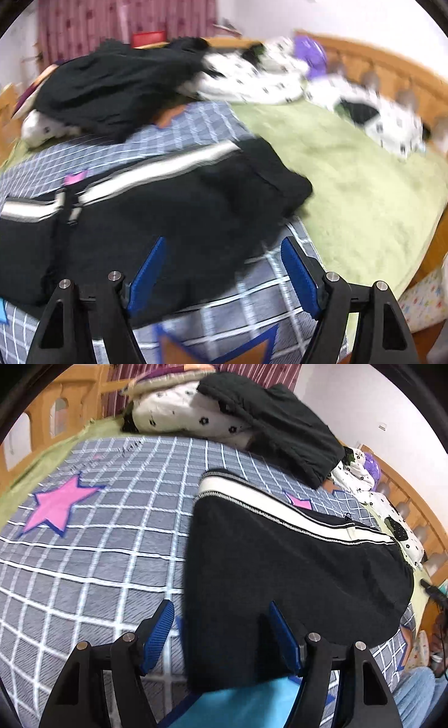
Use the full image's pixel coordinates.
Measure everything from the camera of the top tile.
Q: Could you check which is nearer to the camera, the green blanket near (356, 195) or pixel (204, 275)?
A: Pixel (204, 275)
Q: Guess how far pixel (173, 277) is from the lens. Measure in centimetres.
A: 17.0 centimetres
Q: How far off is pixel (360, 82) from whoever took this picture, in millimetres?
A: 747 millimetres
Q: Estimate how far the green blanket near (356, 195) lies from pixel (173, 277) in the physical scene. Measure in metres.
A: 0.322 metres
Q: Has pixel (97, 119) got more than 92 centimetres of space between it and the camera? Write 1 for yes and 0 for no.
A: 0
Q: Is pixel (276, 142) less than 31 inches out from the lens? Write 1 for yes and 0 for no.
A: 1
